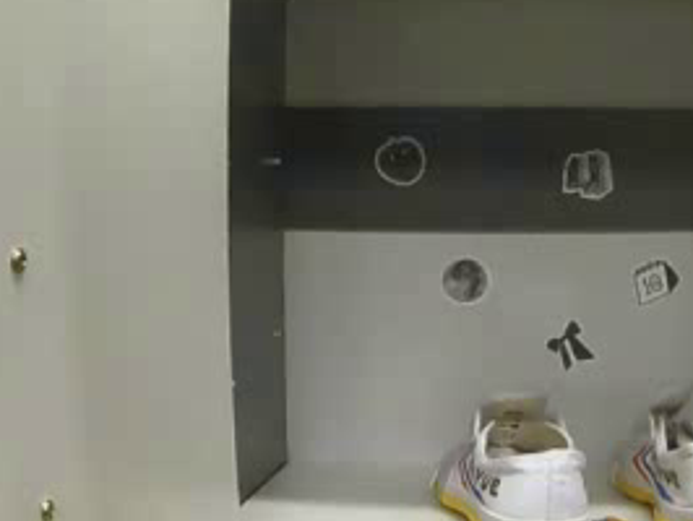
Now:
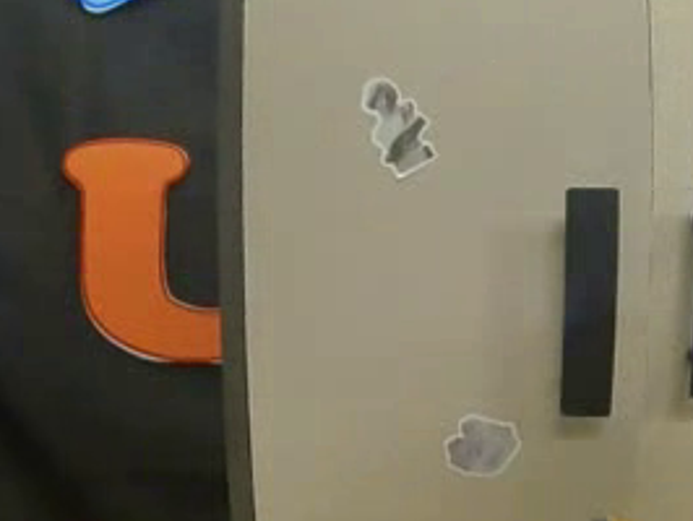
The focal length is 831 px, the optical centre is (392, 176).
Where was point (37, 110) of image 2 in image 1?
hidden
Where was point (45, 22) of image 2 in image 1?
hidden
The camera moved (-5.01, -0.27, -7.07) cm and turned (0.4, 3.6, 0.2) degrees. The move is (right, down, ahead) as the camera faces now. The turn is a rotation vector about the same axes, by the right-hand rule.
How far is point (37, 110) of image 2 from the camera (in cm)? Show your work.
Same point in image 1: hidden, so can't triangulate
Estimated depth ≈ 98.8 cm
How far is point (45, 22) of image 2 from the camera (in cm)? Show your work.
Same point in image 1: hidden, so can't triangulate
Estimated depth ≈ 100.0 cm
